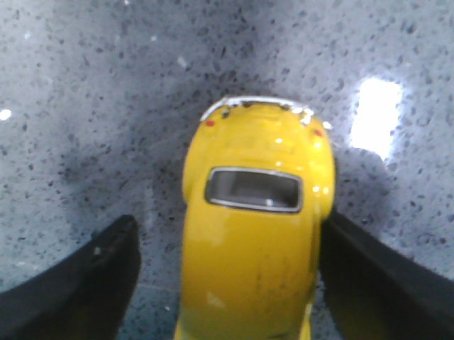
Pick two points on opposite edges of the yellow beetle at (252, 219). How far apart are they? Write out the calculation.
Actual size ~ 3.3 cm
Edges: (186, 216), (320, 223)
Apparent size = sqrt((320 - 186)**2 + (223 - 216)**2) = 134 px
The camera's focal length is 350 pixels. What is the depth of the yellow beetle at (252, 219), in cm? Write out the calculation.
Depth = focal length * actual size / apparent size = 350 * 3.3 / 134 = 8.6 cm
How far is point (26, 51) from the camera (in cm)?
12.1
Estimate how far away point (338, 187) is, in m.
0.12
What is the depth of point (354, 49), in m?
0.10
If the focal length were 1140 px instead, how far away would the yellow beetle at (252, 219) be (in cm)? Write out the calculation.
Depth = focal length * actual size / apparent size = 1140 * 3.3 / 134 = 28.1 cm
